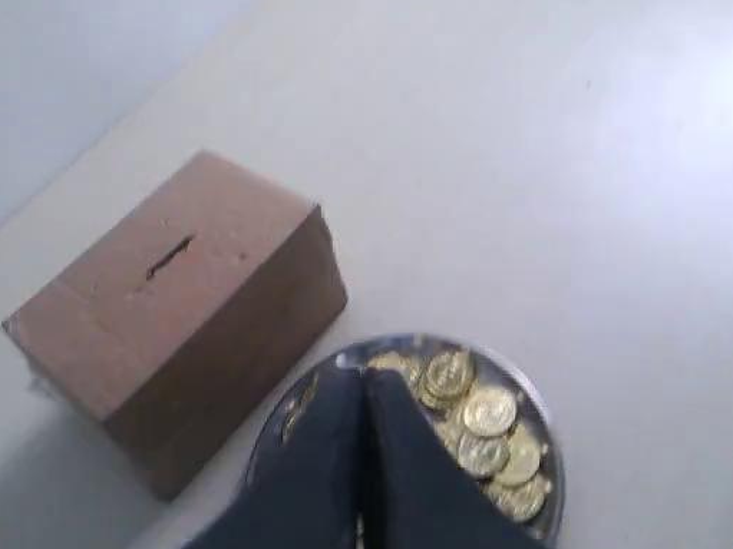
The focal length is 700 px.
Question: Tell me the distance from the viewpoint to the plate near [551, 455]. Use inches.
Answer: 17 inches

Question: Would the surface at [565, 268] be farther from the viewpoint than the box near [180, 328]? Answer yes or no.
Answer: Yes

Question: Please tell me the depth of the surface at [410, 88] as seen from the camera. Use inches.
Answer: 28 inches

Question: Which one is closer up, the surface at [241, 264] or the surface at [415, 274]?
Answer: The surface at [241, 264]

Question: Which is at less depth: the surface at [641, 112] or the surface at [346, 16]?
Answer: The surface at [641, 112]

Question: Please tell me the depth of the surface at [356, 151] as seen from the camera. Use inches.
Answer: 27 inches

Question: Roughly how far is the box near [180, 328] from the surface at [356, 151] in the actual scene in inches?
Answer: 12 inches

